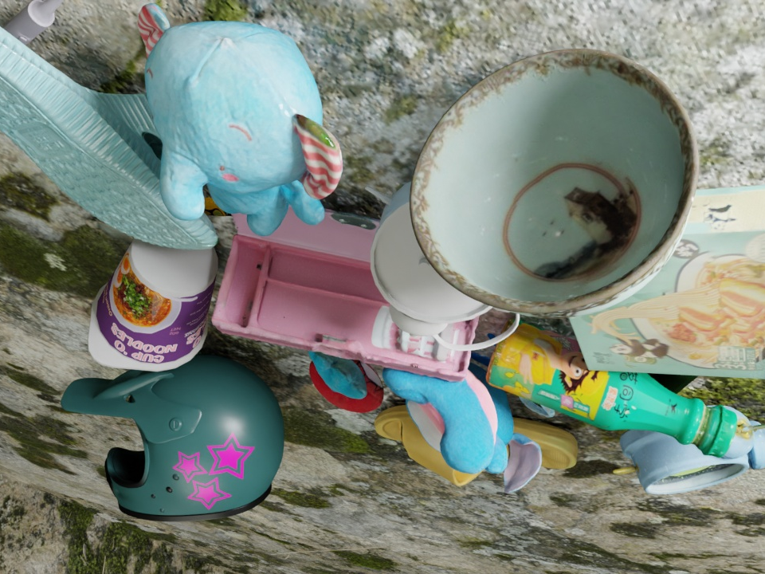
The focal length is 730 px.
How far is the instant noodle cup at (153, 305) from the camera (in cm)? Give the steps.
Opposite edges: (147, 243), (148, 371)
Physical size across the line of sight ~ 12.7 cm
Size in pixels = sqrt((148 - 147)**2 + (371 - 243)**2) = 128 px
Distance from the camera = focal length * physical size / size in pixels = 730 * 12.7 / 128 = 72.4 cm
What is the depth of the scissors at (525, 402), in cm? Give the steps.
Opposite edges: (474, 353), (550, 418)
Physical size across the line of sight ~ 10.3 cm
Size in pixels = sqrt((550 - 474)**2 + (418 - 353)**2) = 100 px
Distance from the camera = focal length * physical size / size in pixels = 730 * 10.3 / 100 = 75.2 cm
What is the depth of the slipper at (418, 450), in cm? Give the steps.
Opposite edges: (376, 431), (577, 453)
Physical size across the line of sight ~ 25.5 cm
Size in pixels = sqrt((577 - 376)**2 + (453 - 431)**2) = 202 px
Distance from the camera = focal length * physical size / size in pixels = 730 * 25.5 / 202 = 92.2 cm
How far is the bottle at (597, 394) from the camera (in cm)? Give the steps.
Opposite edges: (494, 349), (732, 440)
Physical size across the line of sight ~ 22.9 cm
Size in pixels = sqrt((732 - 494)**2 + (440 - 349)**2) = 255 px
Distance from the camera = focal length * physical size / size in pixels = 730 * 22.9 / 255 = 65.6 cm
